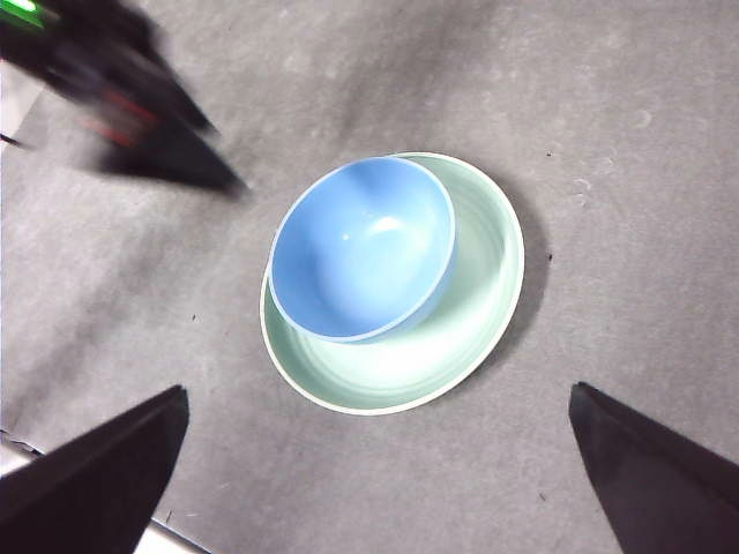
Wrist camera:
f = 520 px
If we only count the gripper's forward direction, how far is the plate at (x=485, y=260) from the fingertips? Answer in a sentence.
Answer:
Measured along the approach axis, the fingertips are short of the plate at (x=485, y=260) by 24.1 cm.
